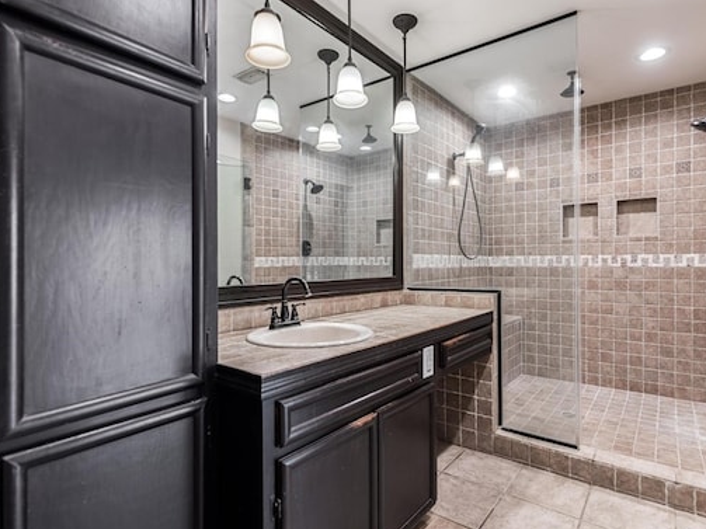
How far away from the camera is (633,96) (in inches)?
124

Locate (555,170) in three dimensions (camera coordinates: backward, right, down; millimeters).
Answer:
(-2461, 1322, -614)

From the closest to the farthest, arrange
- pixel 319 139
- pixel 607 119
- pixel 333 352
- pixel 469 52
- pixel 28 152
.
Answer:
pixel 28 152 < pixel 333 352 < pixel 319 139 < pixel 469 52 < pixel 607 119

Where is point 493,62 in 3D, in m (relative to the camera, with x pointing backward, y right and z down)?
(-2.56, 0.95, -1.36)

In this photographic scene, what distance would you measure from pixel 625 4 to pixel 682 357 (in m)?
2.64

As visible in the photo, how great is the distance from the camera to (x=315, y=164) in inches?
84.8

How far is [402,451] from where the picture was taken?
148cm

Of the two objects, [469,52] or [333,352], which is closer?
[333,352]

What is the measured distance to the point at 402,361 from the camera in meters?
1.48

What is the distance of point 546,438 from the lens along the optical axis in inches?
88.1

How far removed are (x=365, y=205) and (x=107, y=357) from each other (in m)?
1.83

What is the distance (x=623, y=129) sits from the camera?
3228mm

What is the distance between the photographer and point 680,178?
3.00m

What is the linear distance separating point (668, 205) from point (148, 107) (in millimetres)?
3721

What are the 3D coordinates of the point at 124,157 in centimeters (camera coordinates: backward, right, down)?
(-90, -51, -24)

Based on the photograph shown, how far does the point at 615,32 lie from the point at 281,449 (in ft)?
9.59

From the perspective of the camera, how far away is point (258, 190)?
1853 mm

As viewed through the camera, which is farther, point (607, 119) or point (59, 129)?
point (607, 119)

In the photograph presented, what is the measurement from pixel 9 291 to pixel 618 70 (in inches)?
142

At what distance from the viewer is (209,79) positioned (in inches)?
42.5

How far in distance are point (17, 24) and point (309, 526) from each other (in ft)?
4.42

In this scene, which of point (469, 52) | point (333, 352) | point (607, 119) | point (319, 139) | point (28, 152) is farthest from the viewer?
point (607, 119)

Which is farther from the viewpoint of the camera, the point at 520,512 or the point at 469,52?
the point at 469,52
